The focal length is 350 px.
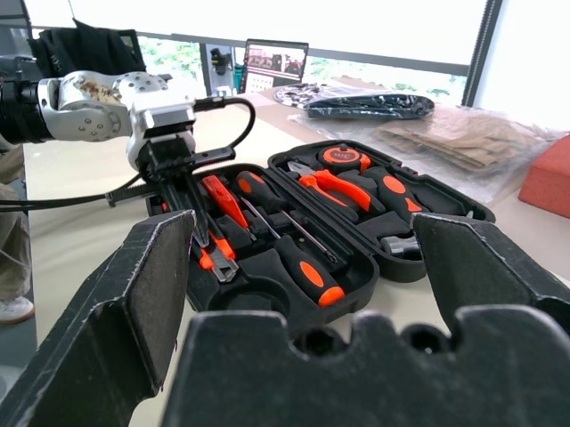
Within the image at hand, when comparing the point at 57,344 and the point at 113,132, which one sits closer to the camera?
the point at 57,344

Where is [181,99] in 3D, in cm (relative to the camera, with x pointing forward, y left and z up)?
(30.4, 8.7, 10.1)

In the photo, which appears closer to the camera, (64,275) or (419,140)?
(64,275)

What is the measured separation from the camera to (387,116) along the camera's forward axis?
60.3 cm

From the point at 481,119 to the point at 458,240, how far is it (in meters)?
0.575

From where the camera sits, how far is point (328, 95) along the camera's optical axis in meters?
0.666

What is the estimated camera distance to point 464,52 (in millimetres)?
881

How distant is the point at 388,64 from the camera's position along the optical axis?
3.415 ft

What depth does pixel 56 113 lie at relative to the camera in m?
0.319

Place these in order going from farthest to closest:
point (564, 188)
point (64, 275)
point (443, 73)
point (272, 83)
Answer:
point (272, 83) > point (443, 73) > point (564, 188) > point (64, 275)

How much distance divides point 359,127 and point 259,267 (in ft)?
1.373

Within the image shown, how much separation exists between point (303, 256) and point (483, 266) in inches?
8.73

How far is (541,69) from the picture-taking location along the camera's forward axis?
73.8 cm

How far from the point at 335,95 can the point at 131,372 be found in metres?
0.664

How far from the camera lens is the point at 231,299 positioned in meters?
0.262

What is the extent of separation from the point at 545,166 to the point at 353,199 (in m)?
0.212

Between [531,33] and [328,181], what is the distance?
68.5 centimetres

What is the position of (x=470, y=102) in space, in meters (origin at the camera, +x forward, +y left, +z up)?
(0.876, -0.478, 0.284)

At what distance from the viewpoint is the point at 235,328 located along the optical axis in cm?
5.0

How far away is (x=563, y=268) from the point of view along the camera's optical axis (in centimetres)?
31.0

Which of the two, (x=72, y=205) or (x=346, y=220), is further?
(x=72, y=205)

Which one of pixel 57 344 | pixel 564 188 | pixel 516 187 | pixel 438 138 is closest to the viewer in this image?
pixel 57 344

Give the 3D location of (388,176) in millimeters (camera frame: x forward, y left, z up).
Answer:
(393, -121, 43)
